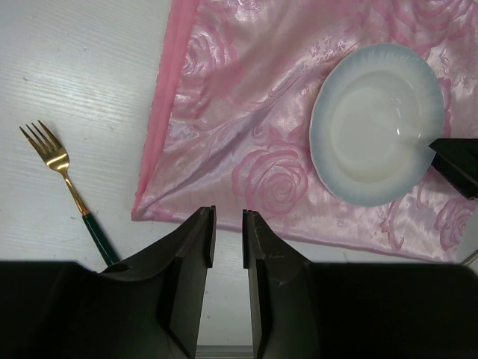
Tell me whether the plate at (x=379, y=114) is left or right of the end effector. Right.
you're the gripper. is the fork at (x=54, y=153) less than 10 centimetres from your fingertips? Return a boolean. False
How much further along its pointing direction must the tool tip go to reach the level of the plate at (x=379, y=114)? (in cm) 25.1 centimetres.
